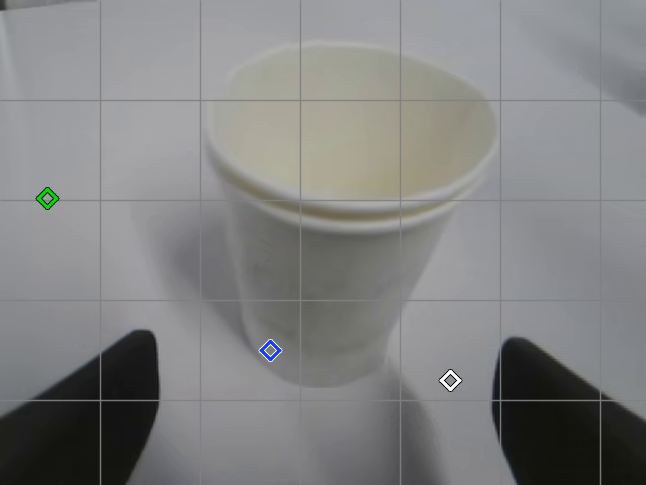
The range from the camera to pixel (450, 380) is 163 millimetres.
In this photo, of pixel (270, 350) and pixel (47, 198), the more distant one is pixel (47, 198).
